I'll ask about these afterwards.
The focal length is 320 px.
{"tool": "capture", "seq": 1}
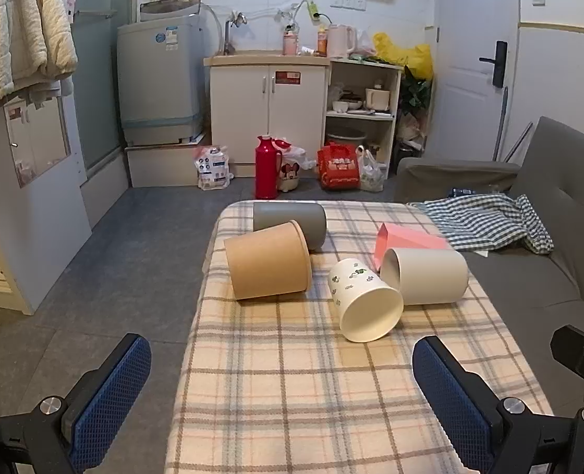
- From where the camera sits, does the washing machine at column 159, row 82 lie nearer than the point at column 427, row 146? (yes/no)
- yes
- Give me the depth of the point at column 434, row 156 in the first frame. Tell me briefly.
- 206.9 cm, roughly.
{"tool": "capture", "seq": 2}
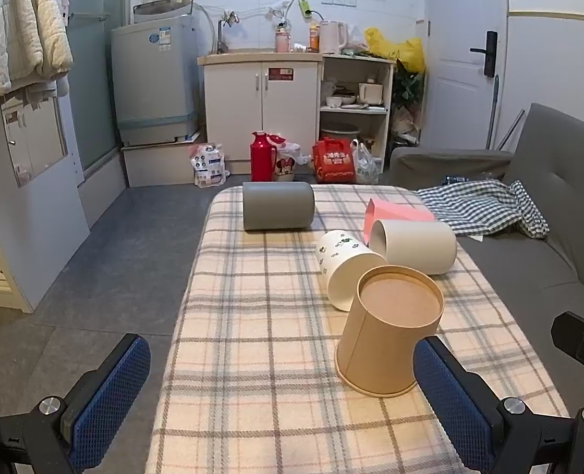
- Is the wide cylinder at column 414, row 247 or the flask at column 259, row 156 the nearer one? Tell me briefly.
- It looks like the wide cylinder is nearer.
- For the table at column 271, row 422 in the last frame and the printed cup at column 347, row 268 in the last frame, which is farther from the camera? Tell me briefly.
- That would be the printed cup.
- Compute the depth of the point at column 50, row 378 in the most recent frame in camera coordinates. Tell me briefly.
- That's 70.4 cm.
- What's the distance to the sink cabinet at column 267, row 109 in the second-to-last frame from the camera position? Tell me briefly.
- I'd estimate 185.0 cm.
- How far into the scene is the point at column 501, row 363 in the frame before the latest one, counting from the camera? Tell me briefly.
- About 29.7 cm from the camera.
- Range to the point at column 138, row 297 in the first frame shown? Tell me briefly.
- Estimated at 107.5 cm.
